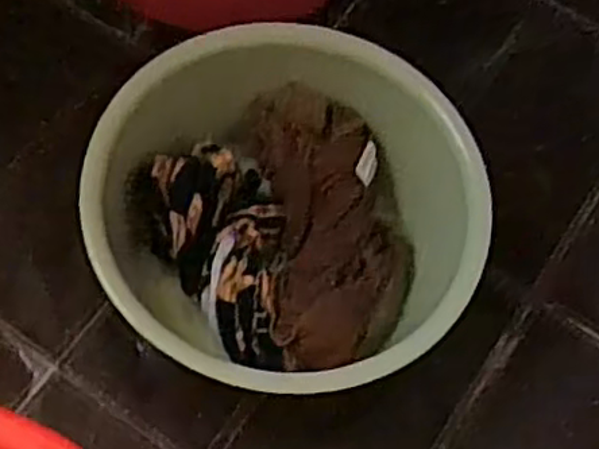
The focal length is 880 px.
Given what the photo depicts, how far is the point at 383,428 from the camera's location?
0.75 m

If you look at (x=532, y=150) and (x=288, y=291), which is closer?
(x=288, y=291)

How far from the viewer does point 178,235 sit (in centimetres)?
71.8

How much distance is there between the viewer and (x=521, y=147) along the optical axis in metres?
0.90

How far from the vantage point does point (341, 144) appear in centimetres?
76.0

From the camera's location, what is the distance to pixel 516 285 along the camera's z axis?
0.81m

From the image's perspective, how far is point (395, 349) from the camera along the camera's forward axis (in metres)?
0.65

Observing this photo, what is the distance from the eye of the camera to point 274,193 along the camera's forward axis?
0.77 meters

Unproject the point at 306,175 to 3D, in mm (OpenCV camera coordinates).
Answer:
(6, -41, 762)

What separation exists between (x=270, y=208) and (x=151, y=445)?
0.23 m

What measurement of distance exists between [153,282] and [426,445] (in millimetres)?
270

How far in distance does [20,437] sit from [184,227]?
32.9cm

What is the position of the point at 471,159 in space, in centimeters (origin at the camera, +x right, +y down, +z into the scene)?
(13.6, -5.1, 71.2)

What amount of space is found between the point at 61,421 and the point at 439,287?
12.64 inches

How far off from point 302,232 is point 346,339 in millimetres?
131

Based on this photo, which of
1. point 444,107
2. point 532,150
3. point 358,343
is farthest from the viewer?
point 532,150

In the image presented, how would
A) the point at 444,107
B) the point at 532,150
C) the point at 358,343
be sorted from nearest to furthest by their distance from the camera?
the point at 358,343 → the point at 444,107 → the point at 532,150

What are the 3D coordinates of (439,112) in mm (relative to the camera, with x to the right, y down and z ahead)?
(112, -90, 727)

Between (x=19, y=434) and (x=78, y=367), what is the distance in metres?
0.32

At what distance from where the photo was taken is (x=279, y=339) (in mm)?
660

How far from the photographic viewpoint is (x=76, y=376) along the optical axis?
0.72m

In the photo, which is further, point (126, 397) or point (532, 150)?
point (532, 150)

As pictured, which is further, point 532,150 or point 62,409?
point 532,150
